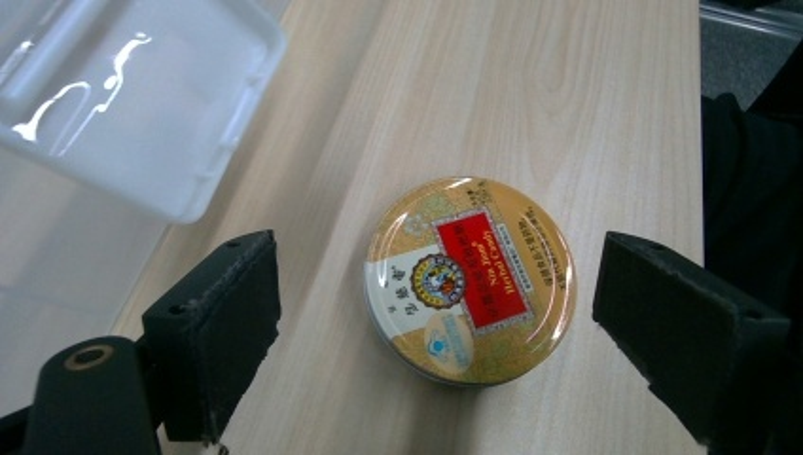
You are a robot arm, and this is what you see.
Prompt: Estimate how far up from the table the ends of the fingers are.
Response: To bring its tips level with the table, the hand must descend 0.047m.

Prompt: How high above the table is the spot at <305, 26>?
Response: Relative to the table, the height of the spot at <305, 26> is 0.000m.

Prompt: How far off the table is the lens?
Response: The camera is 0.153m above the table.

